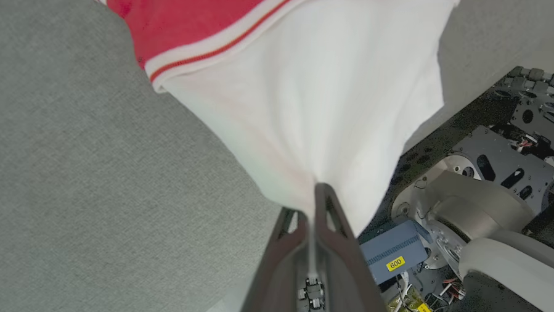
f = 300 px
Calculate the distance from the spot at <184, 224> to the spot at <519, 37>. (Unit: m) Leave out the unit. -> 0.358
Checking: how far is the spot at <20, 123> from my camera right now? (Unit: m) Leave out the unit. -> 0.213
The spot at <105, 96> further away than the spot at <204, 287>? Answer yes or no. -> no
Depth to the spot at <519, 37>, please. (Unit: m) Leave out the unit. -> 0.272
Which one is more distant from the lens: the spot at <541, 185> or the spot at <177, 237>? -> spot at <541, 185>
